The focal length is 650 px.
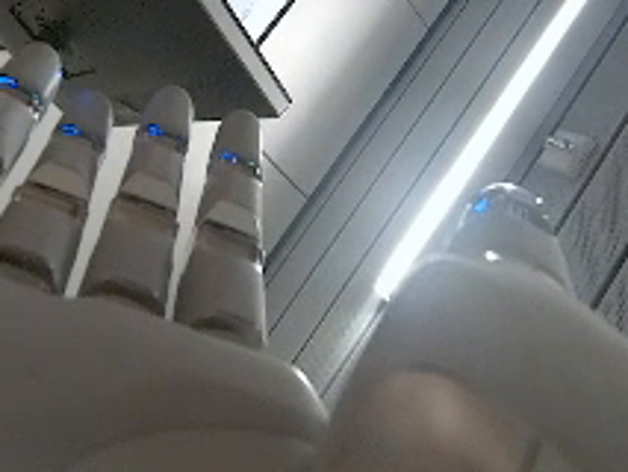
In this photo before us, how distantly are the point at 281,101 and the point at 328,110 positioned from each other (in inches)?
78.68

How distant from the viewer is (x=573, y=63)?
2.142 metres

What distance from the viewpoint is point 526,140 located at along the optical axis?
2.100 meters

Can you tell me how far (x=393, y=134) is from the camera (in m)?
2.602

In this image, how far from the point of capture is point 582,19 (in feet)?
7.039

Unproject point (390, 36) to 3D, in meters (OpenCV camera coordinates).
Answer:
(0.320, -0.799, 2.771)

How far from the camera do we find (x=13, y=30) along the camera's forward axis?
0.928 metres

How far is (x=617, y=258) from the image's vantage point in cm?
169.0

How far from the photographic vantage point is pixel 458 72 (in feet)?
8.315

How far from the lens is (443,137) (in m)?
2.386

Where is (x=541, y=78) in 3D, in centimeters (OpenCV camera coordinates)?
(70.7, -47.2, 210.5)

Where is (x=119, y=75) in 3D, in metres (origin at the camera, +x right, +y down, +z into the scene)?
(-0.262, -0.199, 0.830)

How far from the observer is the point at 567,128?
2011 mm
